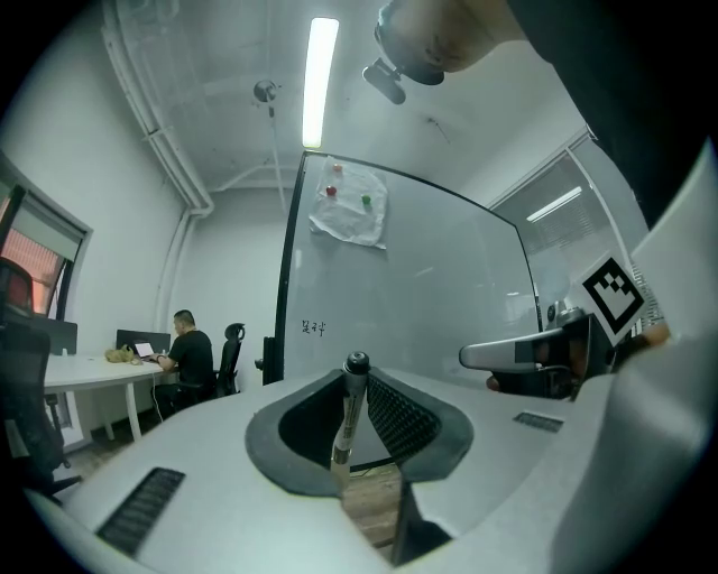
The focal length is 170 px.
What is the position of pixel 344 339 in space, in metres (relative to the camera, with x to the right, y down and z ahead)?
(-0.026, 0.113, 0.352)

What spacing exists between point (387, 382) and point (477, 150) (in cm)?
282.7

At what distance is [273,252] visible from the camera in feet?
6.999

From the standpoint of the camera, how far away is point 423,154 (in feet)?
6.905

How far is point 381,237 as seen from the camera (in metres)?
0.442

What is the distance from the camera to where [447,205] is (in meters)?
0.577

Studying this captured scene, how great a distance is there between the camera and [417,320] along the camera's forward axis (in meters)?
0.414

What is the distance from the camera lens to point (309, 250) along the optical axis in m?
0.376

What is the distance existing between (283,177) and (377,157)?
4.815ft

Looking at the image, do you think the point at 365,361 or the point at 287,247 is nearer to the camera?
the point at 365,361

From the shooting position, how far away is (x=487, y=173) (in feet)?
5.022

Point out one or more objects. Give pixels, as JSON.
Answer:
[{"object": "marker", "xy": [348, 416]}]

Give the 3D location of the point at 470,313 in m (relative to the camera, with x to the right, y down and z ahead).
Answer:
(0.361, 0.086, 0.478)

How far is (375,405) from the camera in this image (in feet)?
0.308

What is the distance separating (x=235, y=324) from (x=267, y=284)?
76.1 centimetres

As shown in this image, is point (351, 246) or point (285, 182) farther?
point (285, 182)

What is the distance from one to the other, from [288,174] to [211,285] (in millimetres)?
1928

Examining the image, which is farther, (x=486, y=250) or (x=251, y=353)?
(x=251, y=353)
